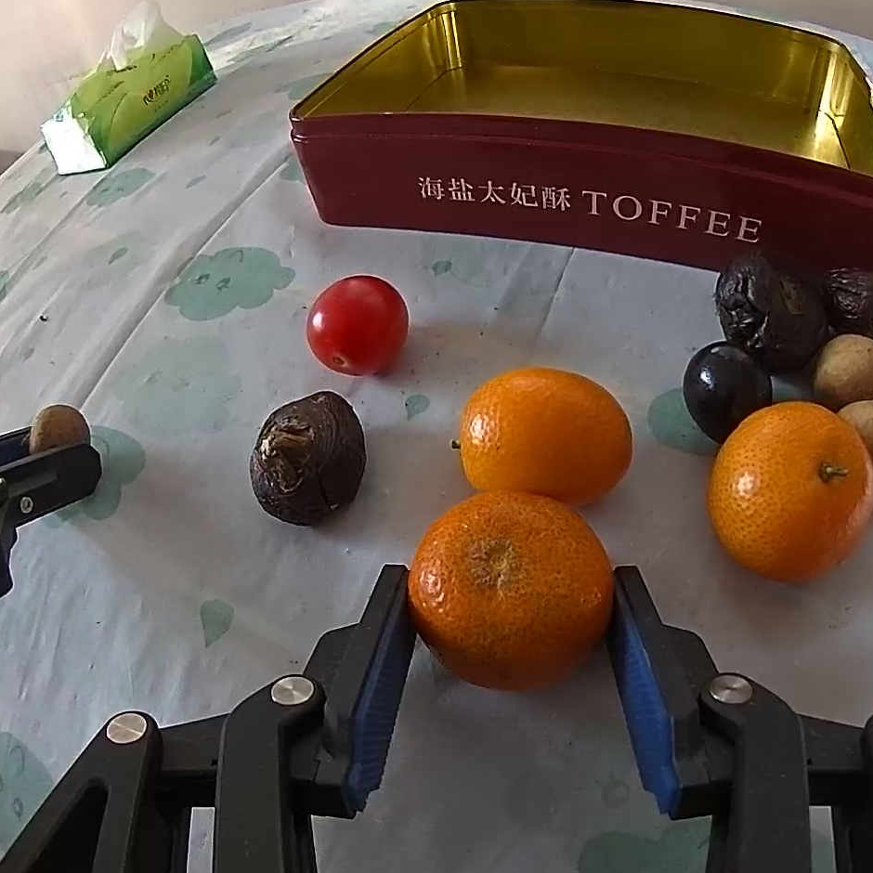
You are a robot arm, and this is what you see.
### If you scanned the image starting at its right edge, which would you reach last, the orange at (509, 578) or the dark wrinkled fruit at (307, 461)?
the dark wrinkled fruit

### Suppose you tipped the photo onto its side so its top edge faced right. Which of the orange at (509, 578) or the red tomato at (359, 318) would sit nearer the right edge?
the red tomato

### Is a right pan the correct fix for the dark plum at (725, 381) being off-centre?
yes

### If the image were flipped left-to-right, on which side of the orange at (509, 578) would the dark plum be, left or right?
left

